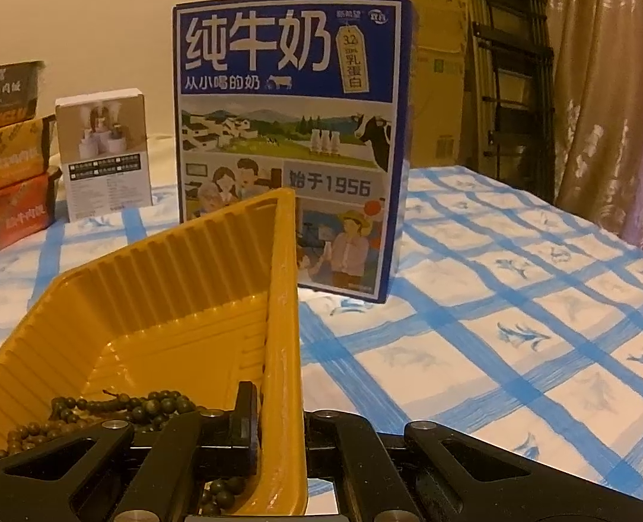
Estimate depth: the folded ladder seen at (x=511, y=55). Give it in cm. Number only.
140.1
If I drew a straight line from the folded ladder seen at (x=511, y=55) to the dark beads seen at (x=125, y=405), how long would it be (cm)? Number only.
166.5
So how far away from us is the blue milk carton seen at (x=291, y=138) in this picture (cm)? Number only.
38.6
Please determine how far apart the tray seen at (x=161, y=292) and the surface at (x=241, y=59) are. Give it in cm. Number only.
22.2
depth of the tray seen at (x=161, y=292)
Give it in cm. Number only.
30.0
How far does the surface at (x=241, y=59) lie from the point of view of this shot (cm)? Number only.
36.9
